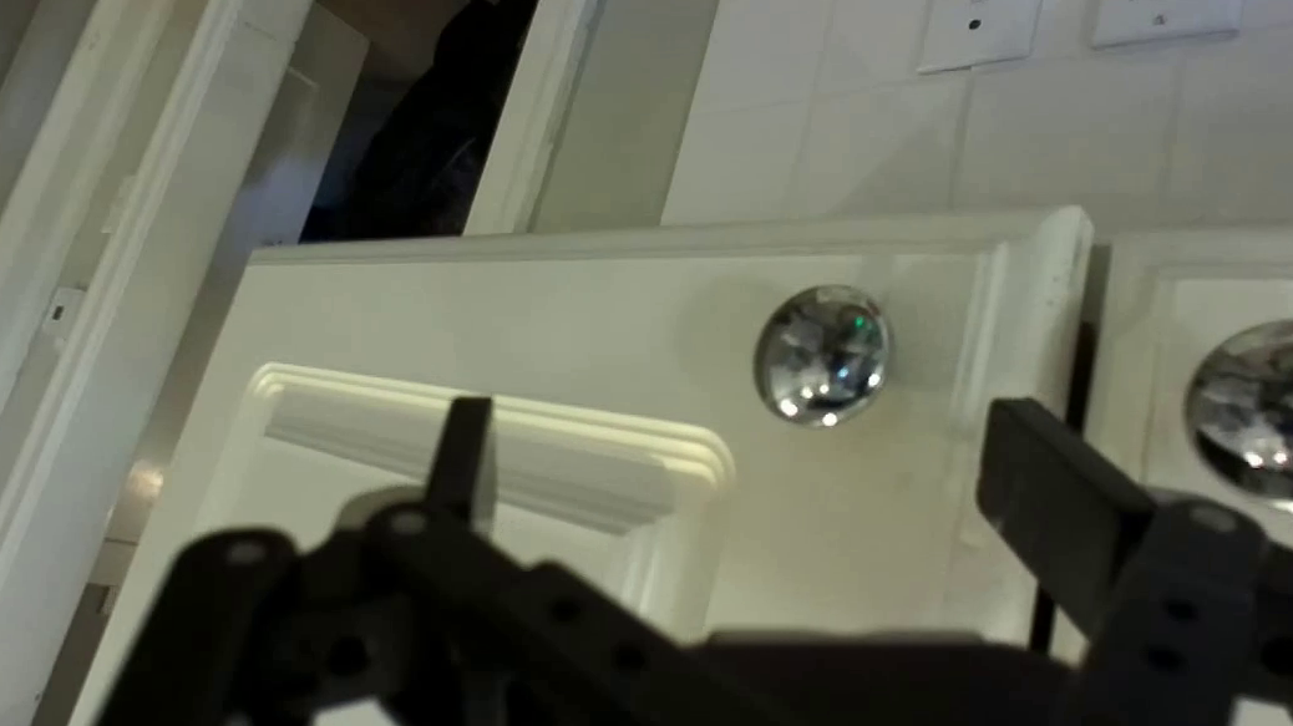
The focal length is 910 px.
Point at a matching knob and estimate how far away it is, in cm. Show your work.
Location: (1287, 415)
Edge pixels: (1275, 321), (1275, 507)
Apparent size = 507 − 321 = 186 px
Physical size ≈ 3.0 cm
Distance from the camera = focal length × physical size ÷ apparent size = 910 × 3.0 ÷ 186 = 14.7 cm
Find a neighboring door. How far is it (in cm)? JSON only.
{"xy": [1154, 334], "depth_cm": 17.6}
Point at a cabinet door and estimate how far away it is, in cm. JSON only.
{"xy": [857, 509], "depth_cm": 19.0}
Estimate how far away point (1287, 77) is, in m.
0.470
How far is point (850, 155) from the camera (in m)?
0.630
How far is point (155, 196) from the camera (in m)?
1.527
